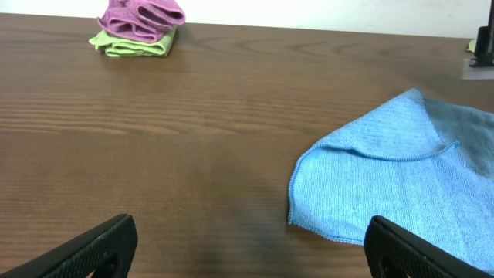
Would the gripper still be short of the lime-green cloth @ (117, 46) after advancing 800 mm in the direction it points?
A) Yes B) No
B)
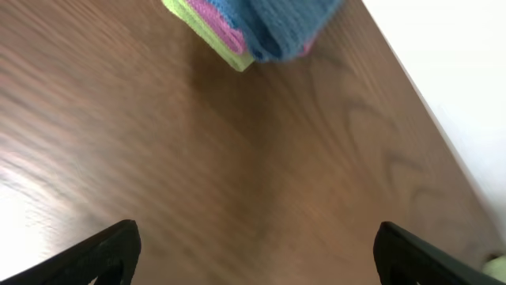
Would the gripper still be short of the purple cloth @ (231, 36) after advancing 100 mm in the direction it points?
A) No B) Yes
B)
